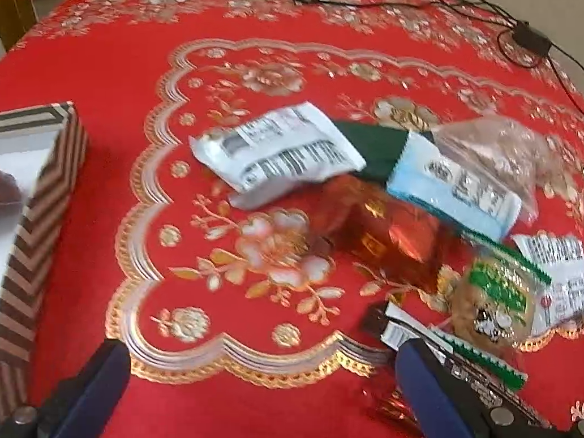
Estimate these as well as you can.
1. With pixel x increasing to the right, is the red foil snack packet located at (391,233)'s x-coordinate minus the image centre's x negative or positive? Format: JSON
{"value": "positive"}
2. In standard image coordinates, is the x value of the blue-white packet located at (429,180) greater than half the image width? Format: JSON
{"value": "yes"}
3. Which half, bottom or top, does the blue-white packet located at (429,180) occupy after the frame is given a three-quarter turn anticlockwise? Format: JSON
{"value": "bottom"}
